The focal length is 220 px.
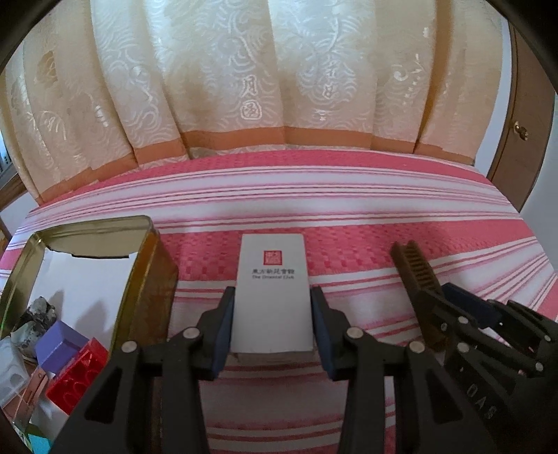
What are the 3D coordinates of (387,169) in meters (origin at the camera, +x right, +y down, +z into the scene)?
(0.174, -0.106, 0.278)

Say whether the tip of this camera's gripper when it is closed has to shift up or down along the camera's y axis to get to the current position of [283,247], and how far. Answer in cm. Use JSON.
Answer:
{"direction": "up", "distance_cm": 2.9}

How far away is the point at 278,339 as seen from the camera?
9.4cm

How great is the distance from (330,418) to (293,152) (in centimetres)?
31.9

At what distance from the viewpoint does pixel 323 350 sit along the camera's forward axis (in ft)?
0.262

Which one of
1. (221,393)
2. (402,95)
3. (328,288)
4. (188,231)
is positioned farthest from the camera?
(402,95)

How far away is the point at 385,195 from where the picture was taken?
23.1 centimetres

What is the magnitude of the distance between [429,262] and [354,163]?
18.5 centimetres

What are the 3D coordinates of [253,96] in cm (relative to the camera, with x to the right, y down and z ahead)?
(-2.7, -19.3, 24.3)

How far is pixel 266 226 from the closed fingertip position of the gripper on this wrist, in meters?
0.080

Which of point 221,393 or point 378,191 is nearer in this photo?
point 221,393

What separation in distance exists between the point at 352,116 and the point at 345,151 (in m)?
0.061

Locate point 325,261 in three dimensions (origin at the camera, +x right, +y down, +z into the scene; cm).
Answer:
(4.2, 1.8, 16.6)

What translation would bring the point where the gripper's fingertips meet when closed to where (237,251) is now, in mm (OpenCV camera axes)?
(-29, -24, 44)

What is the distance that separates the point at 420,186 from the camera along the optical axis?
252 mm

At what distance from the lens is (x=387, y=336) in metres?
0.120

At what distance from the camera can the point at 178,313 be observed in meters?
0.135

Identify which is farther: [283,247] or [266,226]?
[266,226]

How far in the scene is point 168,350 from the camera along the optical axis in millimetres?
64

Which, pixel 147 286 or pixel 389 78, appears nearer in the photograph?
pixel 147 286

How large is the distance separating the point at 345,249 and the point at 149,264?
149 mm

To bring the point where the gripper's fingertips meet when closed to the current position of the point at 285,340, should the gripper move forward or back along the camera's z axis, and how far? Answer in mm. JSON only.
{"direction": "back", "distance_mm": 37}

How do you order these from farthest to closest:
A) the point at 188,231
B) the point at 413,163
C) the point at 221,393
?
the point at 413,163, the point at 188,231, the point at 221,393

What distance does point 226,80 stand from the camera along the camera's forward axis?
8.64 inches

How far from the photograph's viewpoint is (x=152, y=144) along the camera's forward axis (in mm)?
265

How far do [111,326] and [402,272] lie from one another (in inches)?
9.15

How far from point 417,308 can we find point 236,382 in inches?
5.16
